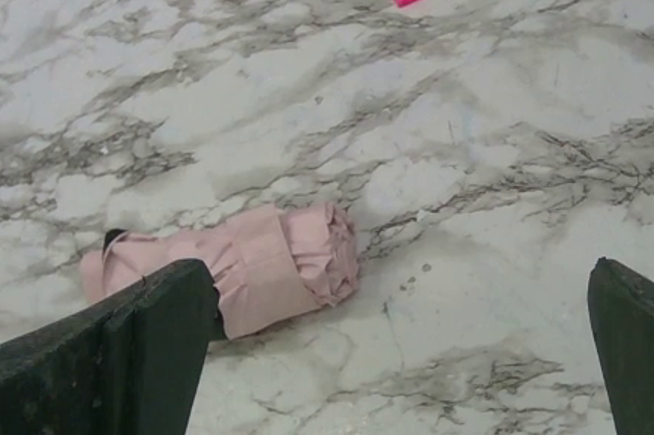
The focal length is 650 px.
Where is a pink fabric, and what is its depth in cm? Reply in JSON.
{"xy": [278, 255], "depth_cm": 36.9}
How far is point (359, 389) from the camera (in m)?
0.380
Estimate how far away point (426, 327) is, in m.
0.388
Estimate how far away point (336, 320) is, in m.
0.405
